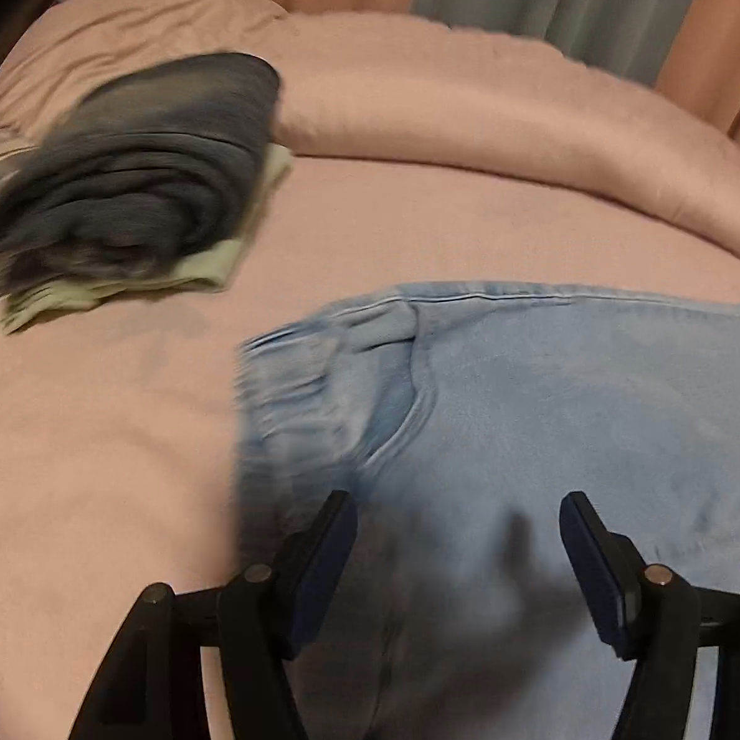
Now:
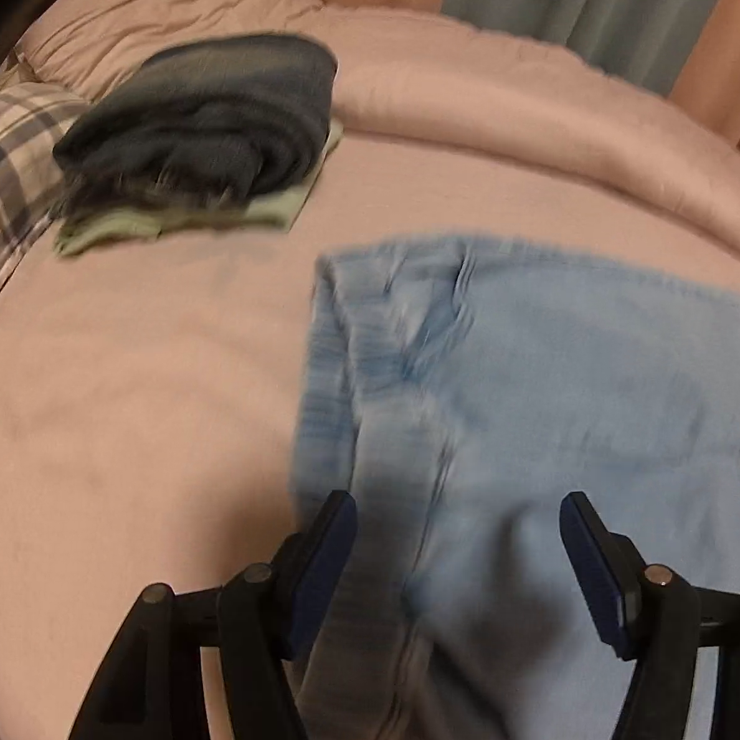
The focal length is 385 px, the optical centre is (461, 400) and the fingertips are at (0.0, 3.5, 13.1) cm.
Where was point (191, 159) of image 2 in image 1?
[103, 227]
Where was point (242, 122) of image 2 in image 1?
[153, 174]
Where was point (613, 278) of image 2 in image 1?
[609, 311]
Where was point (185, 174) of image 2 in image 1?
[101, 244]
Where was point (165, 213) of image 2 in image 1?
[95, 283]
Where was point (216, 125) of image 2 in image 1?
[128, 181]
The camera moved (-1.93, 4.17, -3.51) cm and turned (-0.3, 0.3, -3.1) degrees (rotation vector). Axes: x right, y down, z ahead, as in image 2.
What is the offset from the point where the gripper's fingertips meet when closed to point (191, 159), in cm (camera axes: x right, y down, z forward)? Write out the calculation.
Match in image 1: (103, 227)
Lens distortion: too large to triangulate
Depth ≈ 15.0 cm
Right of the camera ≈ -15.9 cm
Down from the camera ≈ -14.2 cm
From the fingertips = (right, down, depth) − fingertips = (-15.9, -14.2, 15.0) − (0.0, 3.5, 13.1) = (-15.9, -17.7, 1.9) cm
Between the fingers? no
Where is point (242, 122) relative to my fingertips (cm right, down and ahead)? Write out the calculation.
Match in image 1: (153, 174)
Lens distortion: too large to triangulate
Depth ≈ 15.5 cm
Right of the camera ≈ -13.0 cm
Down from the camera ≈ -16.5 cm
From the fingertips = (right, down, depth) − fingertips = (-13.0, -16.5, 15.5) − (0.0, 3.5, 13.1) = (-13.0, -20.0, 2.4) cm
Between the fingers? no
